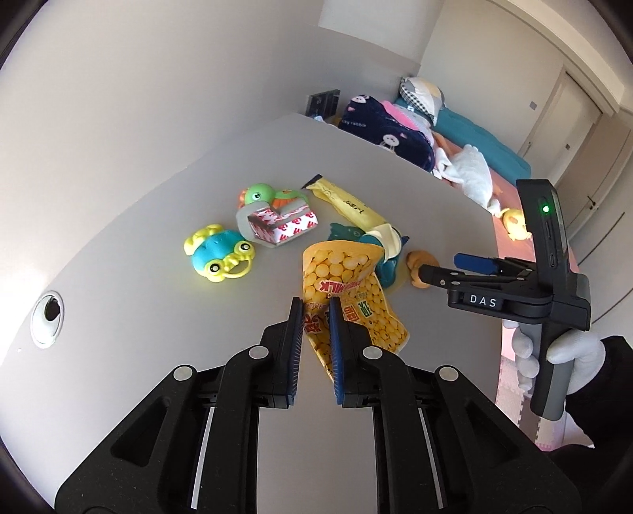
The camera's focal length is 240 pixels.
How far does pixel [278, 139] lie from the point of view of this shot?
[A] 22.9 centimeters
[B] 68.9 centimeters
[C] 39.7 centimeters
C
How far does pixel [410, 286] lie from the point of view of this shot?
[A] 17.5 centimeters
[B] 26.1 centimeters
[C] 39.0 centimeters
B
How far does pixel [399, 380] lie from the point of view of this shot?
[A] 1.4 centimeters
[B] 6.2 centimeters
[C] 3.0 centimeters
B
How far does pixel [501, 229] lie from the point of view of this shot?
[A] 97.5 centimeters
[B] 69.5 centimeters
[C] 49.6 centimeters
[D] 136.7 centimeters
A
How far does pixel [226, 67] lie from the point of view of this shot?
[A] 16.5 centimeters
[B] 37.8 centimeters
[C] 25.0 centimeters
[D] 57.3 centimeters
C
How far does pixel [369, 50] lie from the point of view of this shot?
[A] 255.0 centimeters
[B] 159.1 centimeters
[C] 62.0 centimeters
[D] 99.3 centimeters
C
